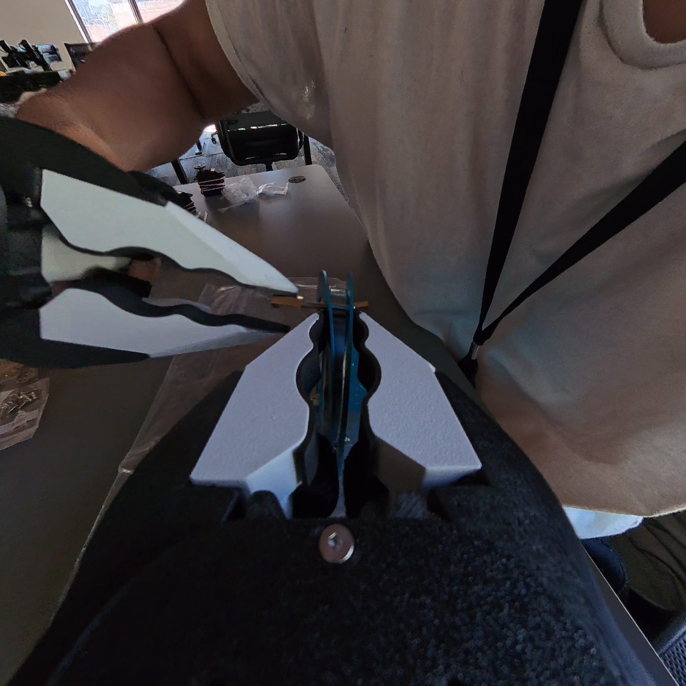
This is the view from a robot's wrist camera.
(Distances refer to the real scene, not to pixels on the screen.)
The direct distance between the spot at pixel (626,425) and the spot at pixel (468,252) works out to 15.8 centimeters.
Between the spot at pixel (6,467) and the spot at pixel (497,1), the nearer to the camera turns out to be the spot at pixel (497,1).
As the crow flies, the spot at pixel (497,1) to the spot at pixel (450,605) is 25.5 centimeters.
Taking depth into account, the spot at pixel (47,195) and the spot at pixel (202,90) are 25.0 centimeters apart.
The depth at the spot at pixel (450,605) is 4.3 centimeters.
